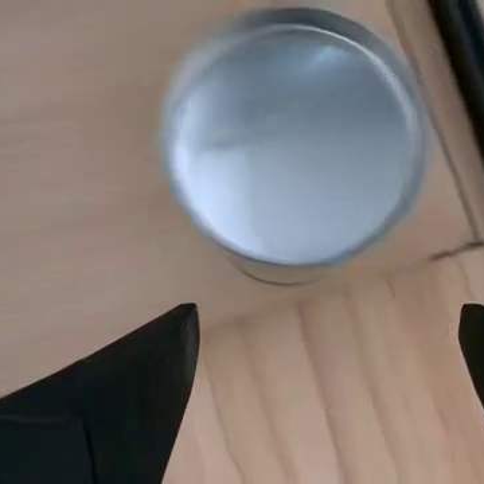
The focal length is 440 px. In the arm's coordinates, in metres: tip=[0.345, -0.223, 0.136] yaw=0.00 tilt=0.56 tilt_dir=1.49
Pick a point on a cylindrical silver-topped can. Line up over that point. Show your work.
Cylindrical silver-topped can: at (293, 127)
Spot straight below the gripper: (300, 326)
Gap right in the picture: about -0.011 m
Gap up in the picture: about 0.048 m
Picture right, in the arm's axes = (cos(yaw), sin(yaw)) = (cos(0.00), sin(0.00)) = (1.000, 0.000)
Picture up, in the arm's axes = (-sin(yaw), cos(yaw)) = (0.000, 1.000)
Move = gap right * picture right + gap up * picture up = -0.011 * (1.000, 0.000) + 0.048 * (0.000, 1.000) = (-0.011, 0.048) m
New position = tip + move = (0.345, -0.223) + (-0.011, 0.048) = (0.334, -0.175) m
Length of the move = sqrt((-0.011)^2 + 0.048^2) = 0.049 m
Lined up before the move (within 0.02 m)? 0.049 >= 0.02, so no
